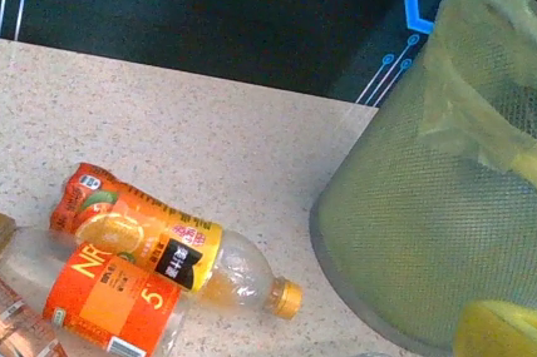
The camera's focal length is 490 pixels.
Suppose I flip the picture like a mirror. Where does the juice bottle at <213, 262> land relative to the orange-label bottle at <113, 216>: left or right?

Left

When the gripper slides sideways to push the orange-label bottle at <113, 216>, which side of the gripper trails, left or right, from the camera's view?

Right

